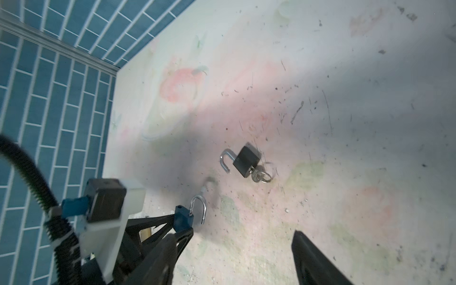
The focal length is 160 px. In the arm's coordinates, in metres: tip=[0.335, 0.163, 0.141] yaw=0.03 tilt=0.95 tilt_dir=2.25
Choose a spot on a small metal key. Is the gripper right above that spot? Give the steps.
Small metal key: at (256, 175)
Going straight down, the gripper lands at: (297, 216)
Gap right in the image ~ -0.048 m
Gap up in the image ~ 0.044 m
Image right, in the arm's axes = (cos(yaw), sin(yaw)) = (cos(0.03), sin(0.03)) = (1.000, 0.030)
Image up, in the arm's axes = (-sin(yaw), cos(yaw)) = (-0.030, 1.000)
Move = gap right * image right + gap up * image up = -0.048 * (1.000, 0.030) + 0.044 * (-0.030, 1.000) = (-0.049, 0.043) m
New position = tip + move = (0.335, 0.163) + (-0.049, 0.043) = (0.286, 0.206) m
Distance to move = sqrt((-0.049)**2 + 0.043**2) = 0.065 m
Lined up (within 0.02 m)? 0.065 >= 0.02, so no
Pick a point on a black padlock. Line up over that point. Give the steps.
Black padlock: at (246, 160)
Going straight down, the gripper lands at: (297, 216)
Gap right in the image ~ -0.056 m
Gap up in the image ~ 0.064 m
Image right, in the arm's axes = (cos(yaw), sin(yaw)) = (cos(0.03), sin(0.03)) = (1.000, 0.030)
Image up, in the arm's axes = (-sin(yaw), cos(yaw)) = (-0.030, 1.000)
Move = gap right * image right + gap up * image up = -0.056 * (1.000, 0.030) + 0.064 * (-0.030, 1.000) = (-0.058, 0.062) m
New position = tip + move = (0.335, 0.163) + (-0.058, 0.062) = (0.277, 0.225) m
Distance to move = sqrt((-0.058)**2 + 0.062**2) = 0.085 m
Lined up before the move (within 0.02 m)? 0.085 >= 0.02, so no
